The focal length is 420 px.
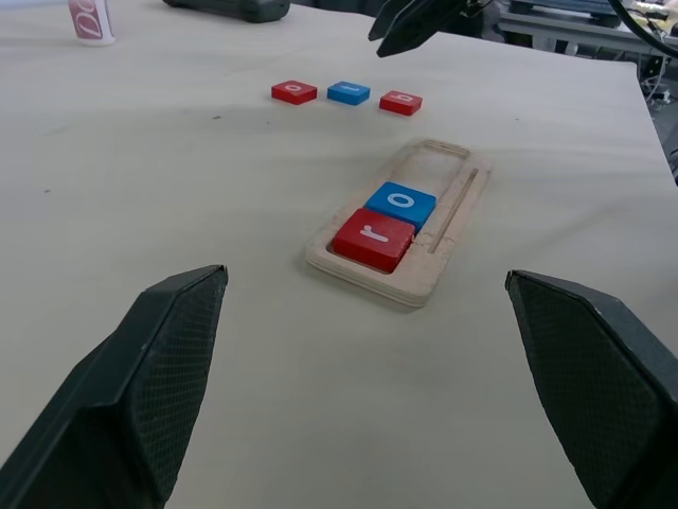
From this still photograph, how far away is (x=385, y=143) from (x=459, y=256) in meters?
0.143

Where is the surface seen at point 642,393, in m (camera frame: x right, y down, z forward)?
(0.044, 0.020, 0.060)

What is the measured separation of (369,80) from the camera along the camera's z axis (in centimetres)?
45.8

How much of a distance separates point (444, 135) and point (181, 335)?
1.091 feet

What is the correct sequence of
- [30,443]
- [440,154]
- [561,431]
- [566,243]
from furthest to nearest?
[440,154] > [566,243] > [561,431] > [30,443]

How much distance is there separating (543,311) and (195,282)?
0.071 metres

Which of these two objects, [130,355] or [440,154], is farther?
[440,154]

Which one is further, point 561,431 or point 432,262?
point 432,262

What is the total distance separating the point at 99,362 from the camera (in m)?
0.060

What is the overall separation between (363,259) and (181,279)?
0.133 m

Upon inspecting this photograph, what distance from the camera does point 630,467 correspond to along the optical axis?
0.062 m

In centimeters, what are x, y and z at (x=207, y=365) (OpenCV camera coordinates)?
(-2.9, 2.4, 9.1)

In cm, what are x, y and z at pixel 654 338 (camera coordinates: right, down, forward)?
(5.0, 1.3, 6.5)

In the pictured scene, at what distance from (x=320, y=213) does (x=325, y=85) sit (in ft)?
0.779

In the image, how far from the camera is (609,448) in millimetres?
66

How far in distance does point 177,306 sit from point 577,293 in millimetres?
72

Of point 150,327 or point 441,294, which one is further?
point 441,294

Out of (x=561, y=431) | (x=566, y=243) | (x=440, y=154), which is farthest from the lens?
(x=440, y=154)

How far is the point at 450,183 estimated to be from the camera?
0.951ft

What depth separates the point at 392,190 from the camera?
0.253 metres

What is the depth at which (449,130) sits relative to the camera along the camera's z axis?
371mm

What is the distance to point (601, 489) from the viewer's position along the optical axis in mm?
67

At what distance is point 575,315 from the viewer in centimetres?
7.6
